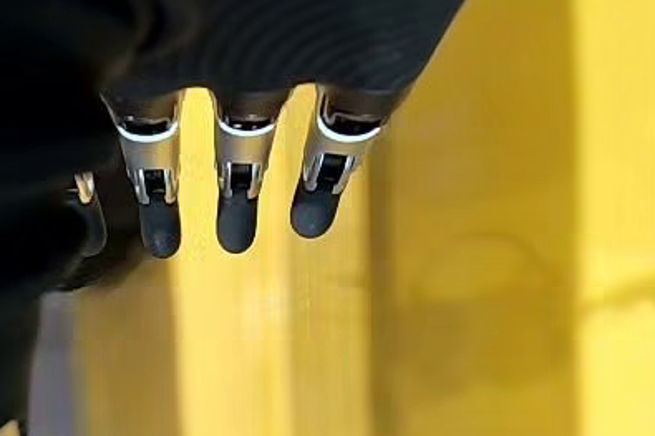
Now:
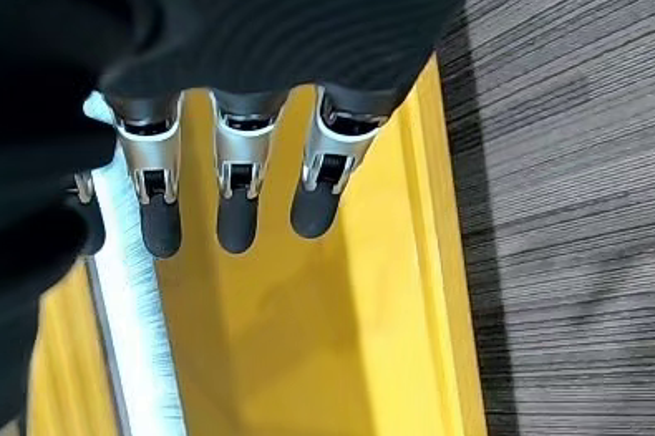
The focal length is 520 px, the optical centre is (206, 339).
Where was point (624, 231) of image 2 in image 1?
out of view
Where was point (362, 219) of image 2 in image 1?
[614, 191]
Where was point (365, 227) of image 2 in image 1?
[617, 201]
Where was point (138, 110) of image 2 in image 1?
on the gripper
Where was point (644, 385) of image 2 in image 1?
out of view
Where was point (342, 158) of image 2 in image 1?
on the gripper
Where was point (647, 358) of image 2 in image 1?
out of view
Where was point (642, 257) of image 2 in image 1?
out of view
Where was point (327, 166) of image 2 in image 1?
on the gripper
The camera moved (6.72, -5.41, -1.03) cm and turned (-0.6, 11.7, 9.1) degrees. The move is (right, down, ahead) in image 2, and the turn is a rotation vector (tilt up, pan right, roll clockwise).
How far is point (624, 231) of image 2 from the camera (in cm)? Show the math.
Same point in image 1: out of view, so can't triangulate
Depth by eye ≈ 47.5 cm
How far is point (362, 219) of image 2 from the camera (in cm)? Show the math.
Same point in image 1: (614, 191)
Lens distortion: small
Corrected for the turn = (614, 191) rotated by (0.6, -11.7, -9.1) degrees = (441, 155)
Parallax in x = 441 - 362 = 79 px
Pixels from centre = 441 - 206 = 235 px
Depth = (focal length · move right - pixels from centre · move ahead) / parallax = (520 · 6.72 - 235 · (-1.03)) / 79 = (3494.4 - (-242.05)) / 79 = 3736.45 / 79 = 47.3 cm
